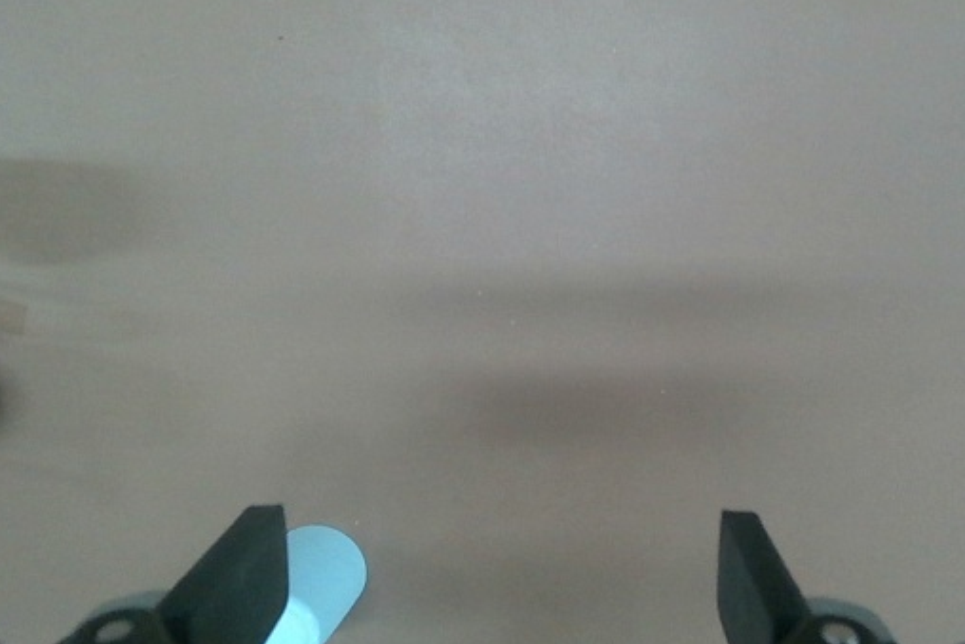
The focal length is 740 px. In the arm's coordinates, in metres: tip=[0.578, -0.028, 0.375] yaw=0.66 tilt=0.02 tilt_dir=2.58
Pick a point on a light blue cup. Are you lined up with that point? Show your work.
Light blue cup: pixel (329, 574)
Spot straight below the gripper: (544, 292)
Error right in the image: about -0.157 m
Error up in the image: about -0.199 m
Image right, in the arm's axes = (cos(yaw), sin(yaw)) = (cos(0.66), sin(0.66)) = (0.790, 0.613)
Image up, in the arm's axes = (-sin(yaw), cos(yaw)) = (-0.613, 0.790)
Move = error right * image right + error up * image up = -0.157 * (0.790, 0.613) + (-0.199) * (-0.613, 0.790) = (-0.002, -0.253) m
Target = tip + move = (0.578, -0.028) + (-0.002, -0.253) = (0.576, -0.281) m
Distance to move = sqrt((-0.002)^2 + (-0.253)^2) = 0.253 m
Lined up (within 0.02 m)? 0.253 >= 0.02, so no
